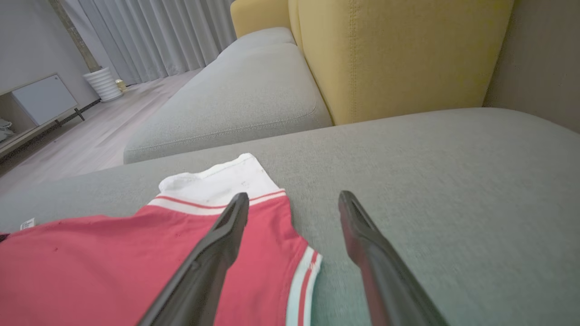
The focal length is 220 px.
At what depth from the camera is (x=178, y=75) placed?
3336mm

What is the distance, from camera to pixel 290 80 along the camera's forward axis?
2.241 ft

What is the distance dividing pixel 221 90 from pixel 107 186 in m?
0.447

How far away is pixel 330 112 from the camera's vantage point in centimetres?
60.8

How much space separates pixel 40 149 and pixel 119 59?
2.150 metres

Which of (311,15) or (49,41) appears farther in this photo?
(49,41)

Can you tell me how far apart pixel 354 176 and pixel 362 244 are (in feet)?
0.578

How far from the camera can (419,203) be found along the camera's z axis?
20.4 cm

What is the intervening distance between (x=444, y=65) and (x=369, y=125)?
0.669 ft

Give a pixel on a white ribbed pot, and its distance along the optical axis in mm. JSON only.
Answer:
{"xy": [103, 83], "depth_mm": 2761}

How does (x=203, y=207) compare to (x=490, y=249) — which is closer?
(x=490, y=249)

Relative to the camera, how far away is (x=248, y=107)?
564 mm

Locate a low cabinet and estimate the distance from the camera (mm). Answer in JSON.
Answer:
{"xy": [43, 97], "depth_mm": 1909}

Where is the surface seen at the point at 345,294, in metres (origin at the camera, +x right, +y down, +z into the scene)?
(0.039, 0.080, 0.156)

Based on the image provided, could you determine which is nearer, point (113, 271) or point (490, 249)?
point (490, 249)

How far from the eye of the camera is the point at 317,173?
262mm

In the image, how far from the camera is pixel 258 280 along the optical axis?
16.1cm

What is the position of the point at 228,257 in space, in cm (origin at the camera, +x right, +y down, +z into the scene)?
(-2.2, 2.8, 8.0)

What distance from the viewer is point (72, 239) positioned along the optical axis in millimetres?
241

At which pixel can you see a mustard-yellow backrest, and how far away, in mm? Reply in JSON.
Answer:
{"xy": [398, 54], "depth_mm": 391}
